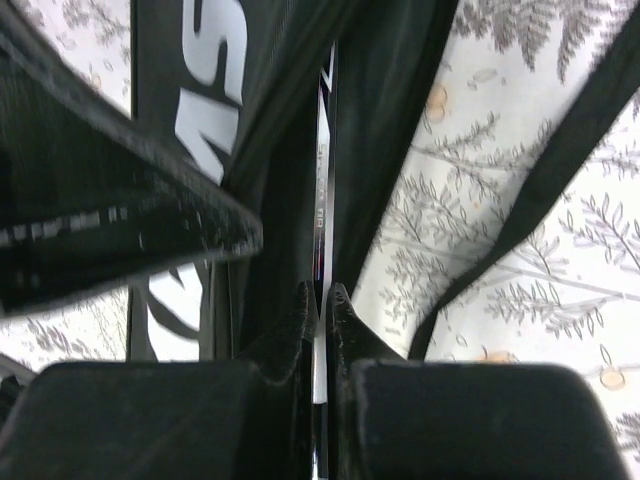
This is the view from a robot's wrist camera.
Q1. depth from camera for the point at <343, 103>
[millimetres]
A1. approximately 188mm

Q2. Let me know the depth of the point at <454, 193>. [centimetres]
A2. approximately 18.3cm

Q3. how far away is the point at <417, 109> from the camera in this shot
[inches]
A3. approximately 7.2in

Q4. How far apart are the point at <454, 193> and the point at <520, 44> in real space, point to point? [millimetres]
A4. approximately 67mm

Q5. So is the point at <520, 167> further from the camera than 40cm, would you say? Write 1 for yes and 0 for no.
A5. 0

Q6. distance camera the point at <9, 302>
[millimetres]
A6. approximately 100mm

